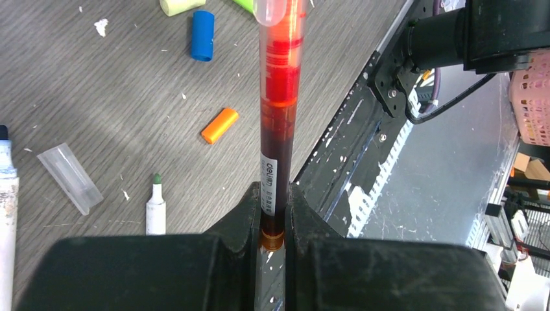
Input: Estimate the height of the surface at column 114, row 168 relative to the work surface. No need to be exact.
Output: around 0 millimetres
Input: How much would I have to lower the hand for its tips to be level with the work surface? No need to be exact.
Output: around 85 millimetres
